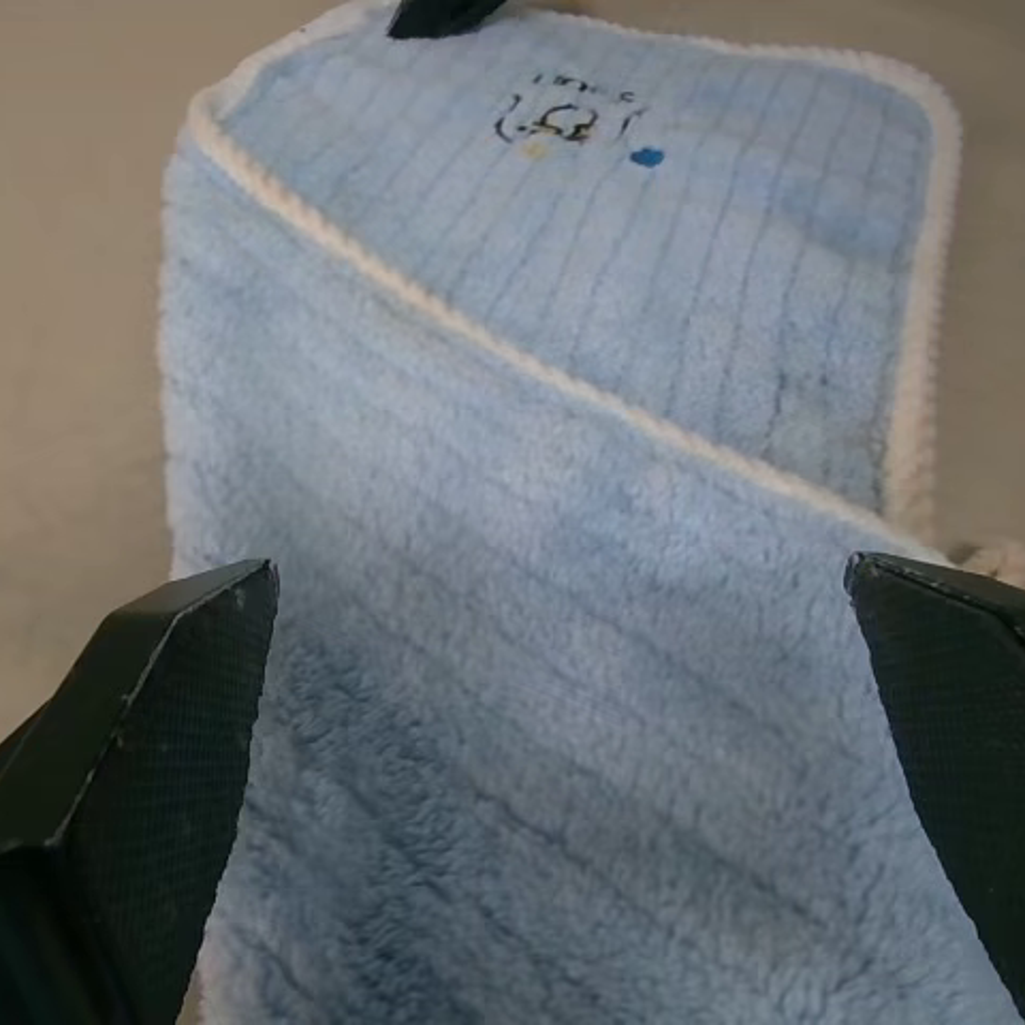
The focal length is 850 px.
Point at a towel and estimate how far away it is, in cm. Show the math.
Position in the image: (515, 368)
Edges: (176, 548), (923, 497)
Apparent size = sqrt((923 - 176)^2 + (548 - 497)^2) = 749 px
Physical size ≈ 14.3 cm
Depth = focal length * physical size / apparent size = 850 * 14.3 / 749 = 16.2 cm
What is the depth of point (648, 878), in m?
0.11
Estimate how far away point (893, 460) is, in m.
0.17
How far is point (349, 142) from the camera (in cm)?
23.7
